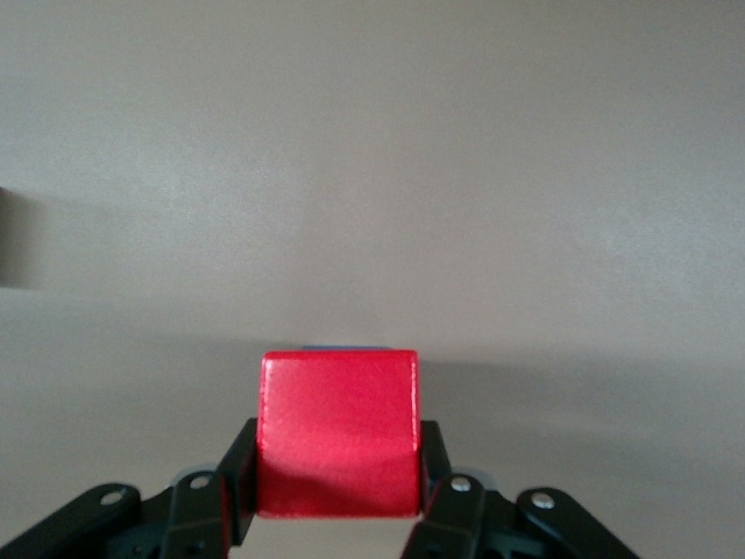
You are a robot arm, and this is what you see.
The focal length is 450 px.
I'm wondering whether the red block is less wide than 0.8 inches. True or false? false
Work out how far the red block is from the camera's viewpoint. [inches] Round it. 5 inches
